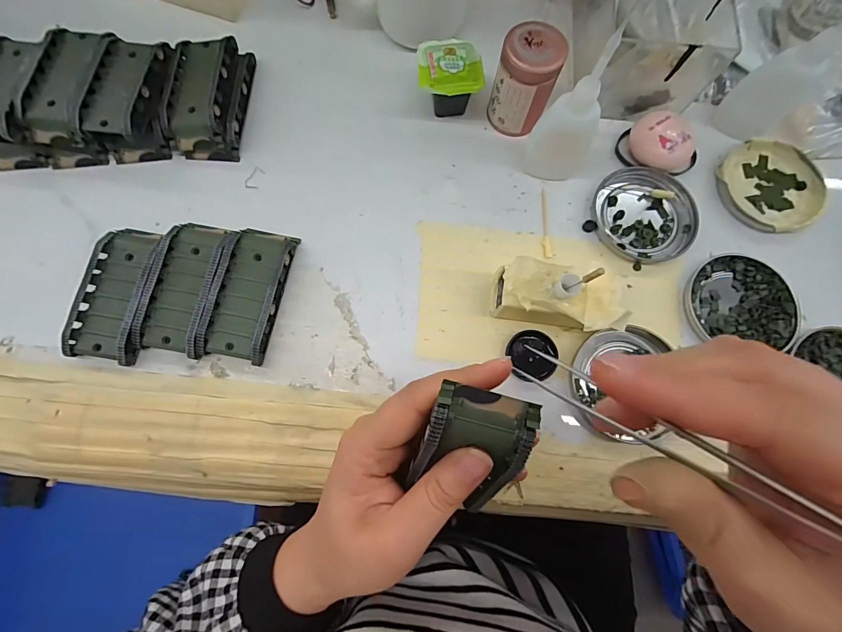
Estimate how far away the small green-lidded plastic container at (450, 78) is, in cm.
31.3
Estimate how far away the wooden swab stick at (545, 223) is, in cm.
30.4
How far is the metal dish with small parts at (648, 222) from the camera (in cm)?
30.6
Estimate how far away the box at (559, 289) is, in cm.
26.8
